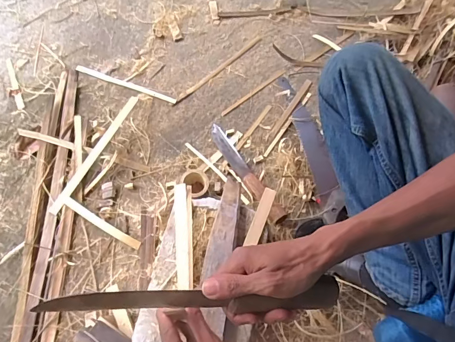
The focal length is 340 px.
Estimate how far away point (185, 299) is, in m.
0.338
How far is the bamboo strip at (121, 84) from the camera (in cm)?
98.7
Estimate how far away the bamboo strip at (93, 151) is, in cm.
85.1
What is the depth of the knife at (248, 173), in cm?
81.7
